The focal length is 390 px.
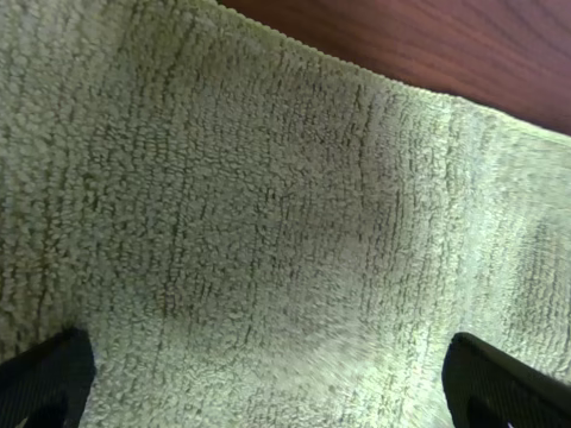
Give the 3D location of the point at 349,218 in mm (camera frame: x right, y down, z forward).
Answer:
(21, 1, 128)

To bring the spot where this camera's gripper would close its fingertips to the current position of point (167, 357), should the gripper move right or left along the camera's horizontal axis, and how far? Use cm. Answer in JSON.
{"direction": "left", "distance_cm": 2.5}

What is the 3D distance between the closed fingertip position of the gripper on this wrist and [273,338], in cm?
2.1

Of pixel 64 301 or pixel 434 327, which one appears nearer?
pixel 64 301

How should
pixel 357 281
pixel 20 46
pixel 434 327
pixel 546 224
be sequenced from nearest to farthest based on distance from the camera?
pixel 20 46
pixel 357 281
pixel 434 327
pixel 546 224

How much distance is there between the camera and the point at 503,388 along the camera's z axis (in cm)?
7.3

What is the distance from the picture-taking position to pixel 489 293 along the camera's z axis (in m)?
0.168

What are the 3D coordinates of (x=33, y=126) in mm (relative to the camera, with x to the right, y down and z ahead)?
(-55, -19, 81)

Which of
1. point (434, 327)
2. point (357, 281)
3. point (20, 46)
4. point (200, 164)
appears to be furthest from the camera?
point (434, 327)

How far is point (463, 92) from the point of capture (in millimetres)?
160

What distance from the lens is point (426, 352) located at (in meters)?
0.150

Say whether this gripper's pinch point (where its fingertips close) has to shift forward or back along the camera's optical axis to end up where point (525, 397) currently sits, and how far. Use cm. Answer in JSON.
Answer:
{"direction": "back", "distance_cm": 2.8}

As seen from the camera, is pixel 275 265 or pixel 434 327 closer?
pixel 275 265

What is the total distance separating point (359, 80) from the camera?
0.416ft

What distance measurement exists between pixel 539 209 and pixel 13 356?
0.685 feet

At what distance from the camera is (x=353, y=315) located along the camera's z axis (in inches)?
5.18

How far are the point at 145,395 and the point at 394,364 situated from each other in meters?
0.088

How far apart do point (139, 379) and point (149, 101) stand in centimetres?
7.1

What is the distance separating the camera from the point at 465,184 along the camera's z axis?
0.509 ft

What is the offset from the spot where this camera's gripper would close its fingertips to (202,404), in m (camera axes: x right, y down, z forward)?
(-0.017, 0.019, 0.011)

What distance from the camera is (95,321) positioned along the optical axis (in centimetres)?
9.0

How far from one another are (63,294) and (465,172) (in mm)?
144

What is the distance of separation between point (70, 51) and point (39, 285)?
53 millimetres

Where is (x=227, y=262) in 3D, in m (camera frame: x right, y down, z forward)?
(-0.016, 0.013, 0.107)

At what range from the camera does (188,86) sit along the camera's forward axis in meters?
0.098

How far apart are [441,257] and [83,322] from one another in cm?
12.4

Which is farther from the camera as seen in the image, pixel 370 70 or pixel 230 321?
pixel 370 70
